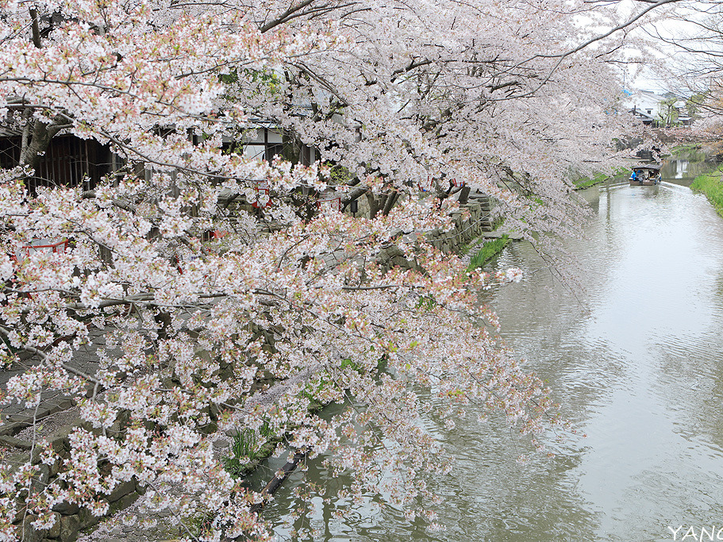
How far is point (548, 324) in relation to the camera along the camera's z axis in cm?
1194

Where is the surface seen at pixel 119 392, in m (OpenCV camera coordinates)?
(-1.54, 0.77, 3.80)

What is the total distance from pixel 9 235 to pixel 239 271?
1.49 m

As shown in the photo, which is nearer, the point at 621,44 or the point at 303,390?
the point at 303,390

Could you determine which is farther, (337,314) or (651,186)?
(651,186)

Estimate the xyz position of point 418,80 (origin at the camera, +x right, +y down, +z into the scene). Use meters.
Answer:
(0.95, -3.16, 10.06)

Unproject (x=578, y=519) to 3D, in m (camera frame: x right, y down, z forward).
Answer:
(2.11, 2.42, 5.94)

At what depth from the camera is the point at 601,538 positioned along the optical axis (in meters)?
5.67

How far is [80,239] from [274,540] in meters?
3.29

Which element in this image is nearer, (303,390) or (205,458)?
(205,458)

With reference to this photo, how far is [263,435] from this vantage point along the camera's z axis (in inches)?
266

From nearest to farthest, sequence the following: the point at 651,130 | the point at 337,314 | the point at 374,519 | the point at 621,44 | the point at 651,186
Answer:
1. the point at 337,314
2. the point at 374,519
3. the point at 621,44
4. the point at 651,130
5. the point at 651,186

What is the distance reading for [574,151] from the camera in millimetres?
16711

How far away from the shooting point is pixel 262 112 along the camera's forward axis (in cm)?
792

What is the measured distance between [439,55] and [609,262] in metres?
11.1

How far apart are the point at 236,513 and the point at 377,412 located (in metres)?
1.53

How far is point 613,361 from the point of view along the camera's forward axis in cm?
1001

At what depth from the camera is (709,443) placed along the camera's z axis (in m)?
7.41

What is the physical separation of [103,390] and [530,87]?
839 cm

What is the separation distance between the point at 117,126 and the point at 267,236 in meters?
4.14

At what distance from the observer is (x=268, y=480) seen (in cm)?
635

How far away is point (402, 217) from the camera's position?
4.93m

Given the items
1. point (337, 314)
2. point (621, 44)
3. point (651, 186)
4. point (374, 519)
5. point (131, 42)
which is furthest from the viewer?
point (651, 186)
